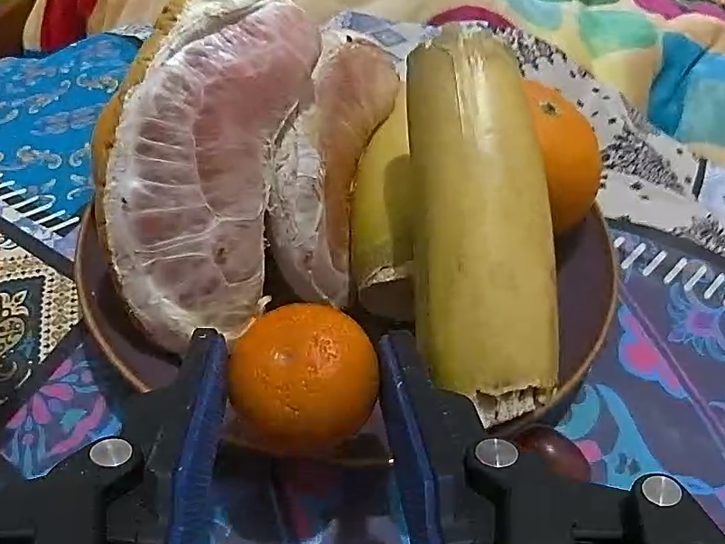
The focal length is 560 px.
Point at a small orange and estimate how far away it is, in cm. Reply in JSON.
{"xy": [305, 366], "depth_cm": 11.2}
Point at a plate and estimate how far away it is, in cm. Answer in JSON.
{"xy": [586, 252], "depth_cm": 18.4}
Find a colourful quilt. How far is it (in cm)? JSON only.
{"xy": [682, 32], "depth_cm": 41.7}
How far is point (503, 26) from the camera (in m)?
0.37
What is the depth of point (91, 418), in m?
0.16
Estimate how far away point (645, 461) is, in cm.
13.9
